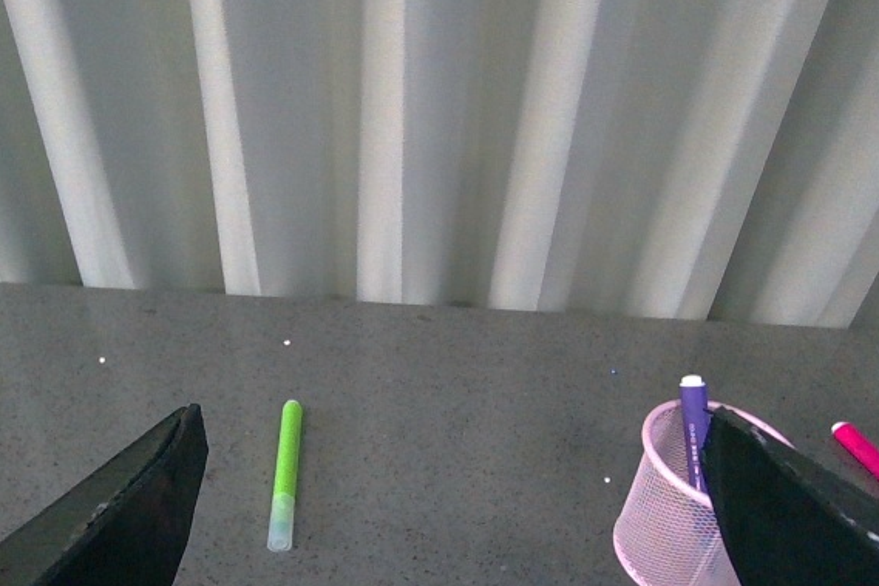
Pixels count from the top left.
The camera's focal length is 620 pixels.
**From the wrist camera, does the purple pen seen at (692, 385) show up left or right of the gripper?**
Right

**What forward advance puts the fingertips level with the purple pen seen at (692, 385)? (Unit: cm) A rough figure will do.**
22 centimeters

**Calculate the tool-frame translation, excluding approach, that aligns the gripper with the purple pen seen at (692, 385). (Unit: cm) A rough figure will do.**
18 centimeters to the right, 16 centimeters down

